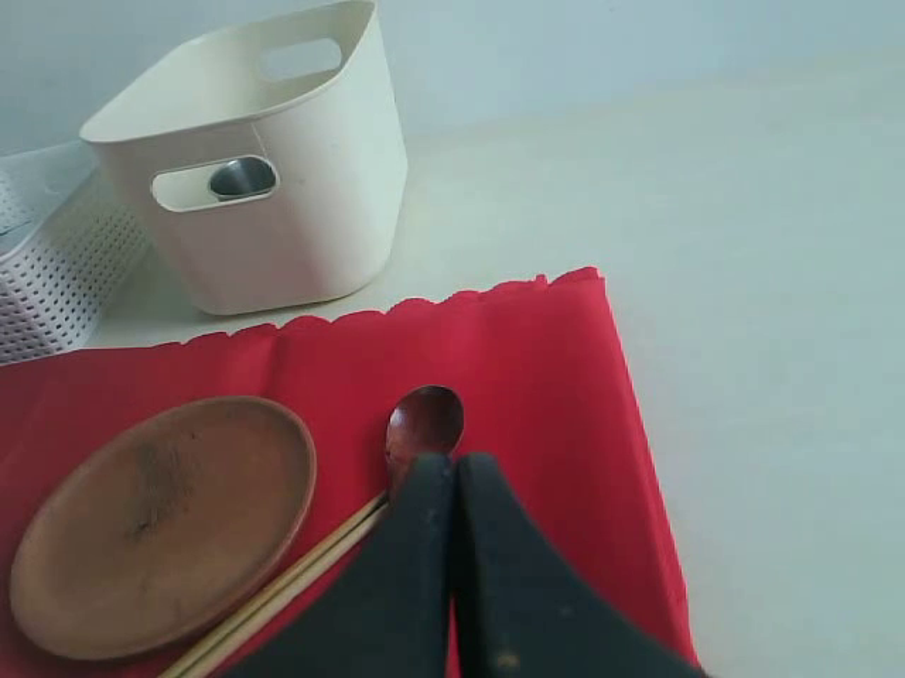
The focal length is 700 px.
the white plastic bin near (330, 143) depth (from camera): 16.8 inches
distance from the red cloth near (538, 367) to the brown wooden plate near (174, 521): 7.9 inches
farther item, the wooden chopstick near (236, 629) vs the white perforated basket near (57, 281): the white perforated basket
